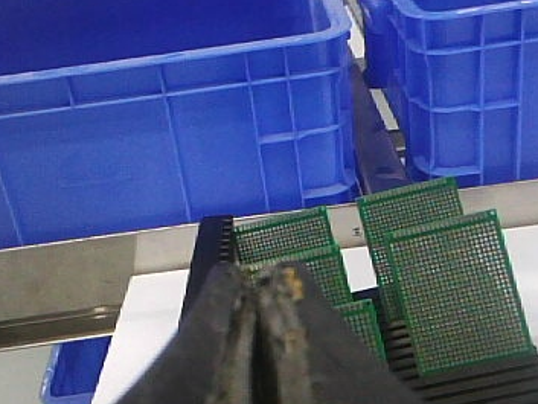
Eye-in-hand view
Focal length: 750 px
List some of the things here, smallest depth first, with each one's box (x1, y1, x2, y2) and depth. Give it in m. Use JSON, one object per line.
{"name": "green mesh panel", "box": [337, 299, 387, 360], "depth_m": 0.338}
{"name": "green mesh panel", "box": [387, 212, 535, 374], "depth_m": 0.387}
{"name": "green mesh panel", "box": [247, 245, 352, 306], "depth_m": 0.392}
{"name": "green mesh panel", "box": [358, 178, 462, 322], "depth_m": 0.442}
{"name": "green mesh panel", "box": [235, 206, 335, 264], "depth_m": 0.450}

